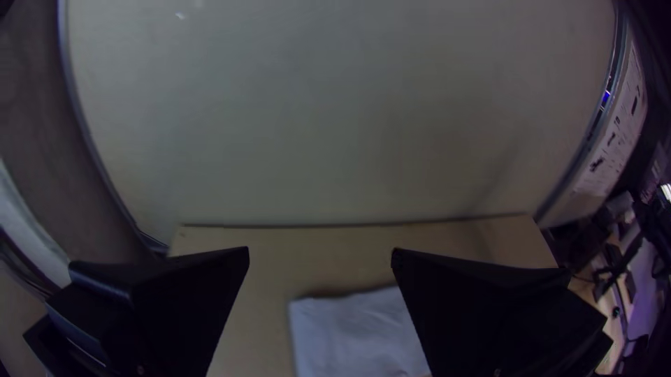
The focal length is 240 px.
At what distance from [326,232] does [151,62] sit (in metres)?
0.536

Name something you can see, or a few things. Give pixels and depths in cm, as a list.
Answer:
- t-shirt (349,338): 40.5 cm

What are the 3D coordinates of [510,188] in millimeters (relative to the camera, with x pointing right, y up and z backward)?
(608, 8, -597)

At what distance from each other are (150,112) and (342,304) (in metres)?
0.527

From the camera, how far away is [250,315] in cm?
42.4

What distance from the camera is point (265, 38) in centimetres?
30.8

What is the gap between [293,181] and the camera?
505mm

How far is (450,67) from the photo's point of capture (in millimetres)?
358

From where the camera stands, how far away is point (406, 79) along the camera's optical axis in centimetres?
37.5

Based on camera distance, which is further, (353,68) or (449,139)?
(449,139)

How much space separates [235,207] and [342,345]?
0.377 meters

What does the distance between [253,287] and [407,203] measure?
421 mm

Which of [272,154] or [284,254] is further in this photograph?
[284,254]

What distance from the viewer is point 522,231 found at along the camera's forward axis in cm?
65.9

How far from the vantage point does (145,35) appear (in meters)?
0.240

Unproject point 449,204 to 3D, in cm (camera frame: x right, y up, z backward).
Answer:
(35.9, -3.6, -60.8)

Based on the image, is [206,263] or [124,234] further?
[124,234]

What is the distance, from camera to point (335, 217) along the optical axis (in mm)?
595
